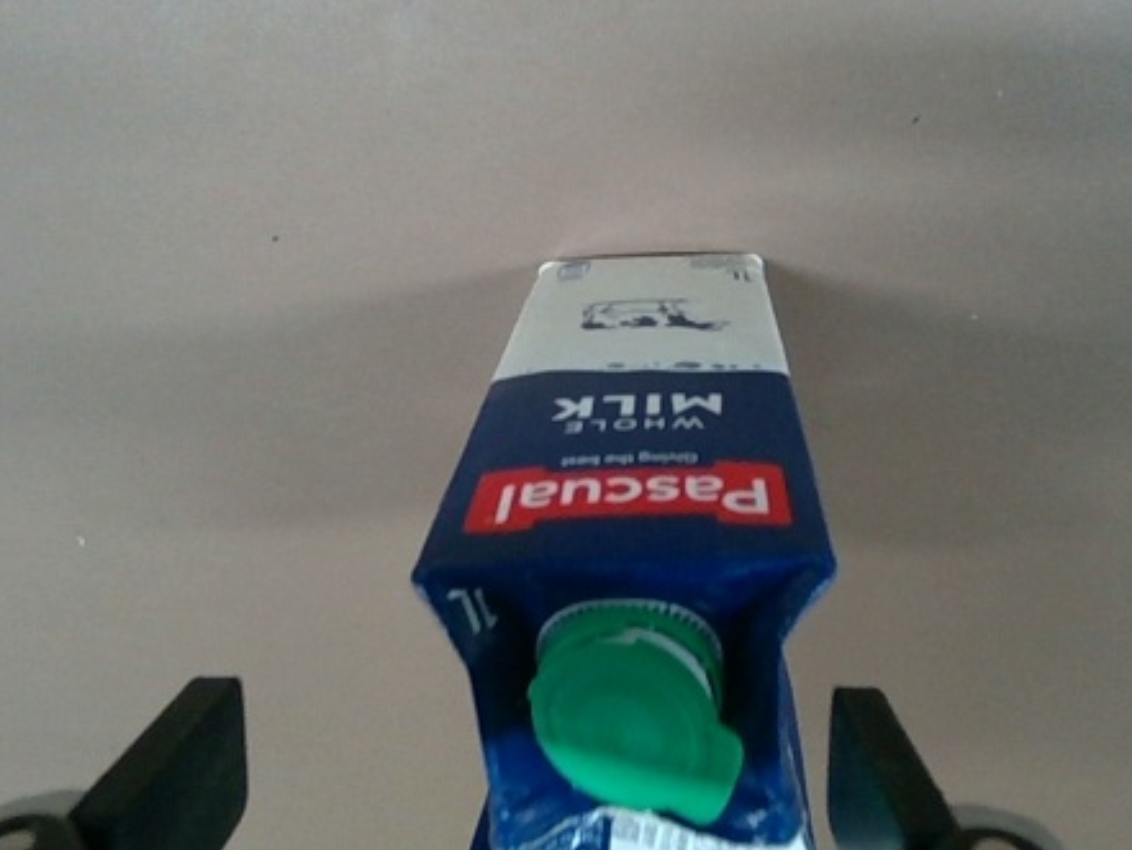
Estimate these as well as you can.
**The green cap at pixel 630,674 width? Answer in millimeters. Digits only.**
30

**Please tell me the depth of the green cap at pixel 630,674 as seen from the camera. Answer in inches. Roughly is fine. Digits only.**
6

